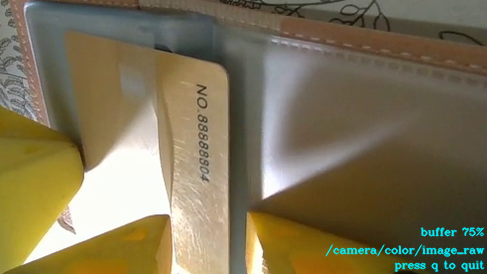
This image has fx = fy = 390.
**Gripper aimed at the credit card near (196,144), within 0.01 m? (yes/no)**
no

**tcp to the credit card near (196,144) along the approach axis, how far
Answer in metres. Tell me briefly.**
Approximately 0.006 m.

